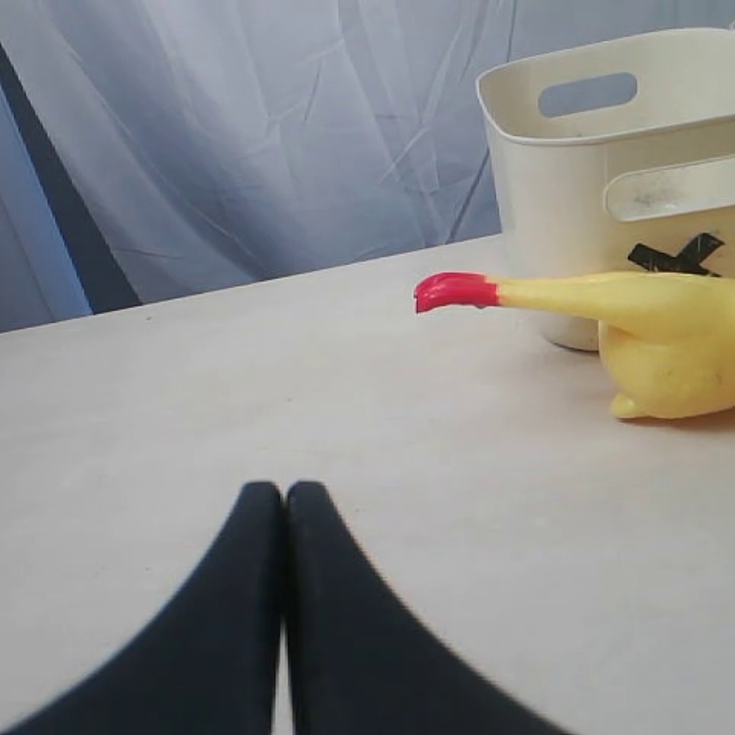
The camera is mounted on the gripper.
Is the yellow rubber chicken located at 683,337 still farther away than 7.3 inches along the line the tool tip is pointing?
yep

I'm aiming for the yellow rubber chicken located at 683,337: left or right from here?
From what I can see, right.

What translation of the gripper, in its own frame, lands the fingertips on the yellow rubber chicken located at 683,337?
It's 7.9 inches right, 2.5 inches down and 10.0 inches forward in the gripper's frame.

